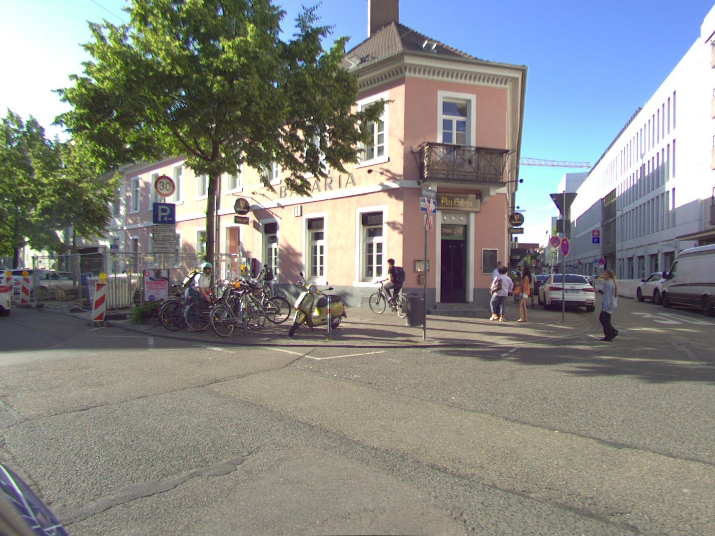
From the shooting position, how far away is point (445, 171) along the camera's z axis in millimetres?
14384

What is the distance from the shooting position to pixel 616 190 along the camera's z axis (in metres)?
49.9

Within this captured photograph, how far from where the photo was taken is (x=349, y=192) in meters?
16.5

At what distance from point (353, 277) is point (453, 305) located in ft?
12.2

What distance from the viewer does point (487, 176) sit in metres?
14.8

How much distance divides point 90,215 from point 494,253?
19.0 meters

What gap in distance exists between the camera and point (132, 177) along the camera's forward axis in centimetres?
3053

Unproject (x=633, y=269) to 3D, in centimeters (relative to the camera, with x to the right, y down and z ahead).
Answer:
(2744, 10, 4358)

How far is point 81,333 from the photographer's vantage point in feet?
34.6

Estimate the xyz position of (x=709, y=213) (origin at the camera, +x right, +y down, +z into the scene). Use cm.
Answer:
(2142, -323, 2653)

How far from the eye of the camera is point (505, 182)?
14.7 m

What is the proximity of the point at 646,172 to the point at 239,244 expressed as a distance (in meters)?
35.4

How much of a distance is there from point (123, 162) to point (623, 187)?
48.9 meters

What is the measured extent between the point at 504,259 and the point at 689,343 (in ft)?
21.8

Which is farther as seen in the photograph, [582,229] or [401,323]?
[582,229]

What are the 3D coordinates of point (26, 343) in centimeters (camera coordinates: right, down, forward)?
(-656, 146, 904)

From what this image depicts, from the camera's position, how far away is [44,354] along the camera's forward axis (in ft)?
25.1

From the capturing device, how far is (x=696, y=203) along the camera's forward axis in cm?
2777

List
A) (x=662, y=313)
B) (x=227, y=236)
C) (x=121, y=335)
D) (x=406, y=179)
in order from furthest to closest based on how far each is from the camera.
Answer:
(x=227, y=236), (x=662, y=313), (x=406, y=179), (x=121, y=335)

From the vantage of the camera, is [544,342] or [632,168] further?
[632,168]

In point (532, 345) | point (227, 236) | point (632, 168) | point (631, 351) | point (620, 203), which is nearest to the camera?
point (631, 351)

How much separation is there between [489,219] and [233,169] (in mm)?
8777

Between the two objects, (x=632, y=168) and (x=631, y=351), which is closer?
(x=631, y=351)
